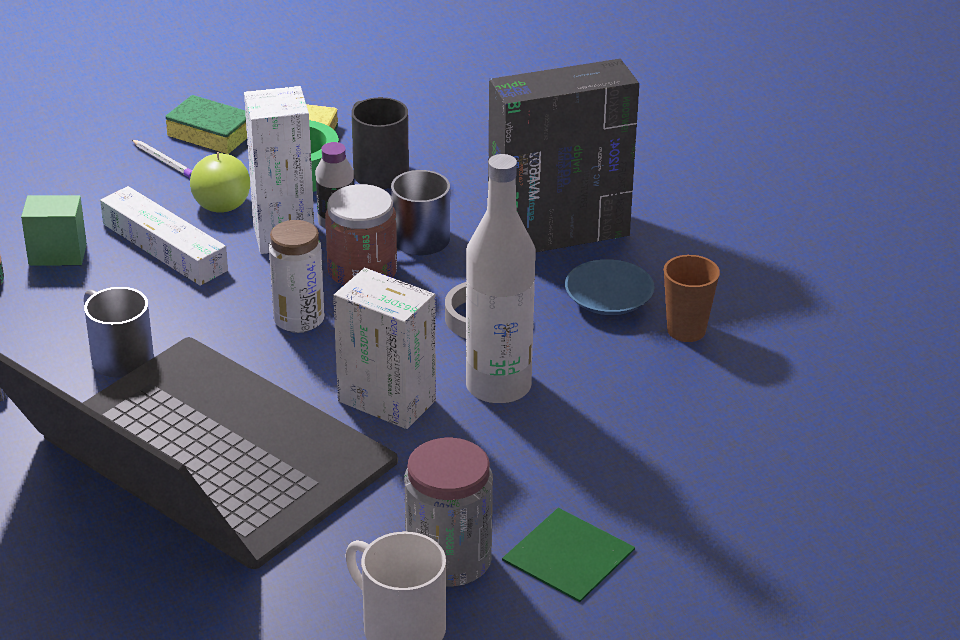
[request] Is the spot at pixel (x=923, y=177) at less than 7 m from the camera? Yes or no?
[reply] Yes.
[request] What's the depth of the mug at (x=421, y=211) in this frame in meters?
[reply] 2.51 m.
[request] Which is further into the scene, the spot at pixel (x=237, y=94) or the spot at pixel (x=227, y=540)?
[reply] The spot at pixel (x=237, y=94).
[request] camera to the box at (x=385, y=347) distance pls
[meters]
[reply] 2.23 m.
[request] Tell me the distance from the viewpoint to the spot at pixel (x=774, y=511). [meters]
[reply] 2.17 m.
[request] Estimate how far from the lens the spot at pixel (x=610, y=353) is. [meters]
[reply] 2.39 m.
[request] How far off is the spot at pixel (x=539, y=233) from whoever took this picture in meters?
[reply] 2.54 m.
